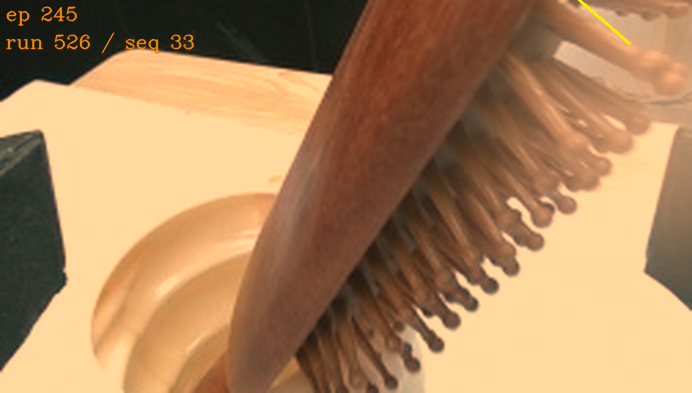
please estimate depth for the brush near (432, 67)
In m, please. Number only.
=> 0.068
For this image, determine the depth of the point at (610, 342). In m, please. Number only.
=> 0.248
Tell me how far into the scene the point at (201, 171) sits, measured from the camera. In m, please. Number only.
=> 0.379
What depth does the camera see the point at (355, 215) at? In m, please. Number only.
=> 0.082
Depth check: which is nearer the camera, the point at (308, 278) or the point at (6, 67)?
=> point at (308, 278)
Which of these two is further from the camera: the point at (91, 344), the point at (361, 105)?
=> point at (91, 344)
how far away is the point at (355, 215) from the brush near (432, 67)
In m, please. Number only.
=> 0.024
